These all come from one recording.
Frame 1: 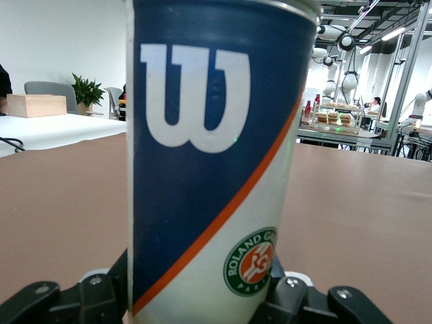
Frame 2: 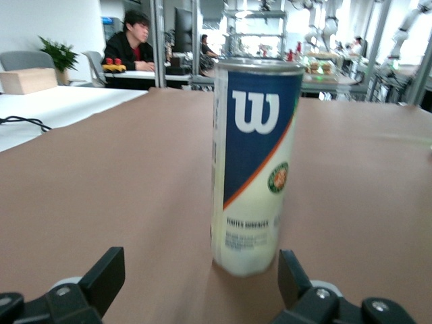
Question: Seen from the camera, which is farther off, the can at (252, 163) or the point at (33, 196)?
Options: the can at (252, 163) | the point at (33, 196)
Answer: the point at (33, 196)

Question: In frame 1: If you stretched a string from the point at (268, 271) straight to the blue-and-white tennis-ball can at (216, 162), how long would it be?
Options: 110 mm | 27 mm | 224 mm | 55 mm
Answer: 55 mm

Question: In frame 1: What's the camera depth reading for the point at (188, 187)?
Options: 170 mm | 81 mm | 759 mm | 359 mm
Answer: 81 mm

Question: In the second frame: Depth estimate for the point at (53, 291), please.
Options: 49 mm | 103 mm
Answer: 103 mm

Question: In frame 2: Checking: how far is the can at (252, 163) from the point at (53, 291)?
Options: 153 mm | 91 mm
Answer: 153 mm

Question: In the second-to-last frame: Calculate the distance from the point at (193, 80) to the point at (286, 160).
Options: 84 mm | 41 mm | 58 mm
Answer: 41 mm

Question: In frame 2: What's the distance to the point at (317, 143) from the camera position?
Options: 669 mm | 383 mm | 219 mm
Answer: 669 mm

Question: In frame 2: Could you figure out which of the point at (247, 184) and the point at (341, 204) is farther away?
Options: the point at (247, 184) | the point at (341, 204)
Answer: the point at (341, 204)

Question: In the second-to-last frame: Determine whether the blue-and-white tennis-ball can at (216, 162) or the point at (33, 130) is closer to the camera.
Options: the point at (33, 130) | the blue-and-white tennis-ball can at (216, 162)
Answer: the blue-and-white tennis-ball can at (216, 162)

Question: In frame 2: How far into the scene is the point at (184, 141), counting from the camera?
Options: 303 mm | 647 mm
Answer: 647 mm

